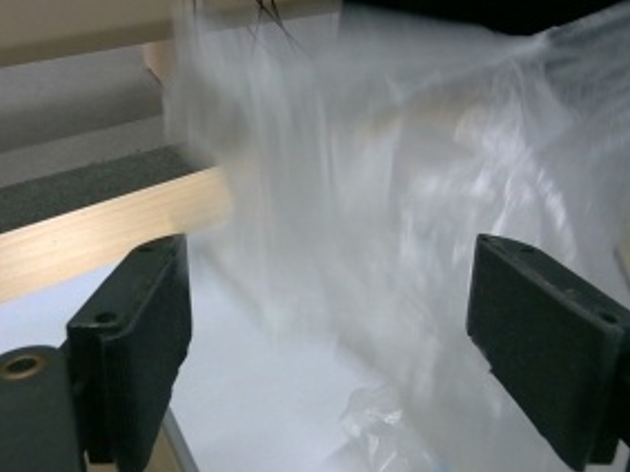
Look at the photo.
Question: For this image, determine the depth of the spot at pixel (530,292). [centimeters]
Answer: The z-distance from the camera to the spot at pixel (530,292) is 8.6 cm.

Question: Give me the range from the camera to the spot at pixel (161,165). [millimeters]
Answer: Measured from the camera, the spot at pixel (161,165) is 1588 mm away.

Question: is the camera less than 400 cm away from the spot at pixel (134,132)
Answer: Yes.

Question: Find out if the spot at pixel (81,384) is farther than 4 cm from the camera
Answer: Yes.

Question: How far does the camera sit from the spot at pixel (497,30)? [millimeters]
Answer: The z-distance from the camera to the spot at pixel (497,30) is 1249 mm.

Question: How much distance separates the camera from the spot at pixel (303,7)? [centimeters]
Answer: The spot at pixel (303,7) is at a depth of 166.4 cm.

